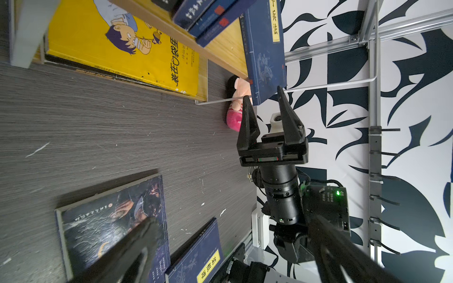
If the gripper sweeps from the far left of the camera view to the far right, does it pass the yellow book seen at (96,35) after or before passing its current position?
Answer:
before
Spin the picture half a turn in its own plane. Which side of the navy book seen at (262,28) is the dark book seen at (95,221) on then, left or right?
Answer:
right
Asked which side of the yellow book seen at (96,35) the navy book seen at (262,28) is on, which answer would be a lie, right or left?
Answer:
left
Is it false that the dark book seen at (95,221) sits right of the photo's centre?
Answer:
yes
